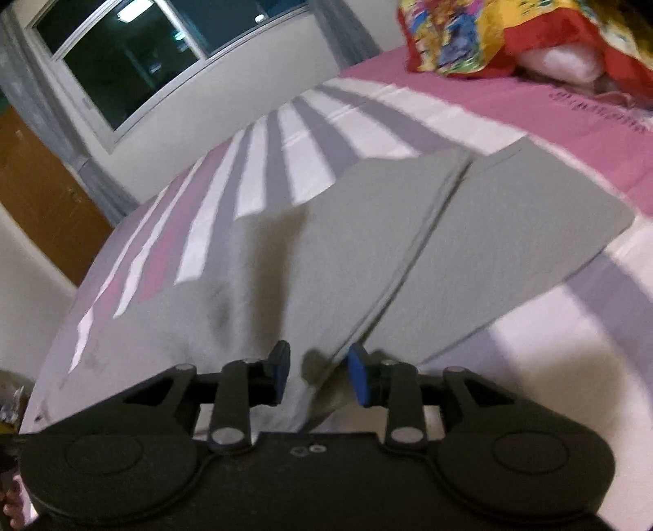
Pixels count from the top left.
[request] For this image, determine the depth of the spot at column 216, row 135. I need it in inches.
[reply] 67.1
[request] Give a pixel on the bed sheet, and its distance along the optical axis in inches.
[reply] column 551, row 346, 5.0in
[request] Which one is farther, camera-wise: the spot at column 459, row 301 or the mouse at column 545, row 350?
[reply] No mouse visible.
